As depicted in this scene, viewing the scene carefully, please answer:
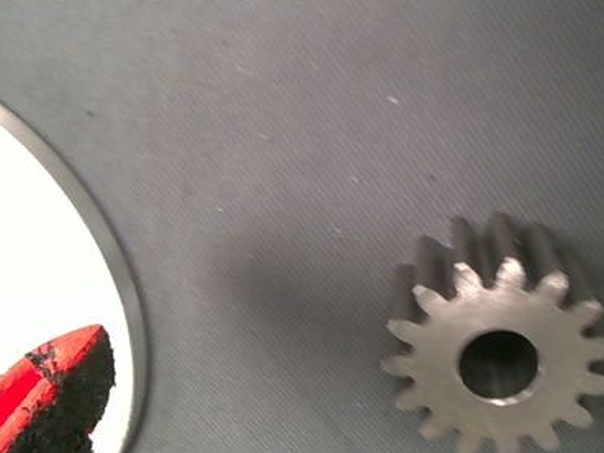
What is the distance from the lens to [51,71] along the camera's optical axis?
0.131 meters

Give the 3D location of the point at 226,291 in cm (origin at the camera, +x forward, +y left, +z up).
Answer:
(14.3, 1.6, -1.4)

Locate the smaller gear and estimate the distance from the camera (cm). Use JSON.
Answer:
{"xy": [500, 357], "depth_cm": 12.6}

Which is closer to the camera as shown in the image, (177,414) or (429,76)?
(429,76)

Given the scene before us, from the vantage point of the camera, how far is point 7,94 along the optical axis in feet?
0.443

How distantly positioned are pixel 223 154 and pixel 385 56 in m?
0.039

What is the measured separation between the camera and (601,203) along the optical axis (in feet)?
0.399

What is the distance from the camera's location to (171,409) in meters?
0.157

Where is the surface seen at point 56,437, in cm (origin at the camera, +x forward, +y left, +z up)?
(8.4, 3.1, -2.6)

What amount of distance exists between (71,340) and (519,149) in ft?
0.283

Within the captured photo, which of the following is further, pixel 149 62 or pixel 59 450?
pixel 149 62

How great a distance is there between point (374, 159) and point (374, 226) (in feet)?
0.048

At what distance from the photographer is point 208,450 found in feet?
0.524

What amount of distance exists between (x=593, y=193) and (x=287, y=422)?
87 mm

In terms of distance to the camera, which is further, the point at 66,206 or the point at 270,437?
the point at 270,437

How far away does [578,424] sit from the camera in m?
0.117

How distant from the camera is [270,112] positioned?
126 mm

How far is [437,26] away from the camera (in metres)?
0.115
